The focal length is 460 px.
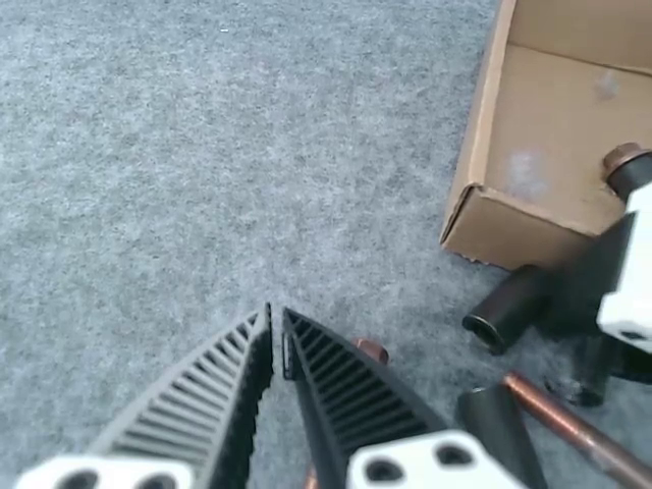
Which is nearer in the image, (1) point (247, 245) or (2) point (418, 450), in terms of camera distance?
(2) point (418, 450)

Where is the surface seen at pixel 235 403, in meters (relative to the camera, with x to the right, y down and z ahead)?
(-0.016, 0.032, 0.092)

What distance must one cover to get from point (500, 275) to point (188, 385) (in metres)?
0.161

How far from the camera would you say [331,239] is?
0.702 ft

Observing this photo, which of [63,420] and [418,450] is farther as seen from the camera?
[63,420]

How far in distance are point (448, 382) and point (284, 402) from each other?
0.067m

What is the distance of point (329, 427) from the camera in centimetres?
8.6

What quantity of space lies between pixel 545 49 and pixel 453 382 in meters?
0.224

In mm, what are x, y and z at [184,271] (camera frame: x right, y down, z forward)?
(-59, 13, 203)

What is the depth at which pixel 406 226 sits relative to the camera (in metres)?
0.220

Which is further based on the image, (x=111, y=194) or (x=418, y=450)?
(x=111, y=194)

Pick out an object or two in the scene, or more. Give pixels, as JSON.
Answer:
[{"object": "bare bolt", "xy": [565, 423]}, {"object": "loose sleeve", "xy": [508, 307]}]

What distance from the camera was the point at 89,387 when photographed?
0.580ft

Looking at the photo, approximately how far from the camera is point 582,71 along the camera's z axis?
0.287 meters

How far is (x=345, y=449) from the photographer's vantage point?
0.081 metres

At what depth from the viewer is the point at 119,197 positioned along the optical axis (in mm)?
219

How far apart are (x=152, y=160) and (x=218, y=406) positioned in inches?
6.66

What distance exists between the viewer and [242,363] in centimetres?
10.4
